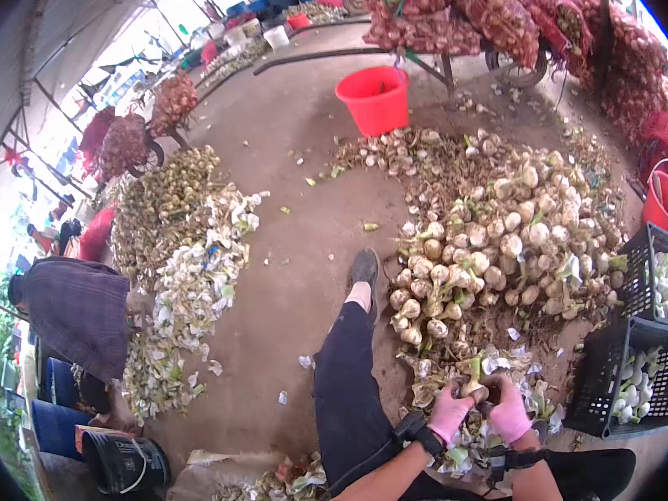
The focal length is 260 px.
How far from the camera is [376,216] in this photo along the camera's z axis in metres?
0.899

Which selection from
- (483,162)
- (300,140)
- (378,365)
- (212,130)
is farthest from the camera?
(212,130)

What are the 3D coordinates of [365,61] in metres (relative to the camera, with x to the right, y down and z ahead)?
(0.225, -1.322, 1.453)

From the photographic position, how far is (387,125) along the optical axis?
1.000 meters

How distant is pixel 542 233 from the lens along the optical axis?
1.630 ft

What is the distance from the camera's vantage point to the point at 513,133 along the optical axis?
0.858 metres

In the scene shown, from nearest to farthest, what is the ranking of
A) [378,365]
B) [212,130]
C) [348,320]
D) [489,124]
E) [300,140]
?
1. [348,320]
2. [378,365]
3. [489,124]
4. [300,140]
5. [212,130]

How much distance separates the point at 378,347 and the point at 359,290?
187 millimetres

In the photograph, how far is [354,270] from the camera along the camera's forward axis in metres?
0.783

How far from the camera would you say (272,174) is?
119.8 centimetres

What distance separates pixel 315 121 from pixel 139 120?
5.048ft

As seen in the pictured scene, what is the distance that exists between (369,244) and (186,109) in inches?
58.18

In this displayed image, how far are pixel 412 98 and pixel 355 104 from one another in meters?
0.449

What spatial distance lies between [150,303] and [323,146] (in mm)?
1236

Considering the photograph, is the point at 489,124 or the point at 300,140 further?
the point at 300,140

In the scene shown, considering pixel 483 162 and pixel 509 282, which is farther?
pixel 483 162

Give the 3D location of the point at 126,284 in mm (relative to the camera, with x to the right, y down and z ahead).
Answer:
(-970, 162, 913)

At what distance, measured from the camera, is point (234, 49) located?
2.743 meters

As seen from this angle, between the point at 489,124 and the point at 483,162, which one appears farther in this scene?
the point at 489,124

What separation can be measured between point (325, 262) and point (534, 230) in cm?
66.6

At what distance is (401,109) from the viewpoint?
94.3 cm

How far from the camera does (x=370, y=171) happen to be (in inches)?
39.46

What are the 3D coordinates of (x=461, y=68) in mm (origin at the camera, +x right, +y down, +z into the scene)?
(813, -1150, 1187)
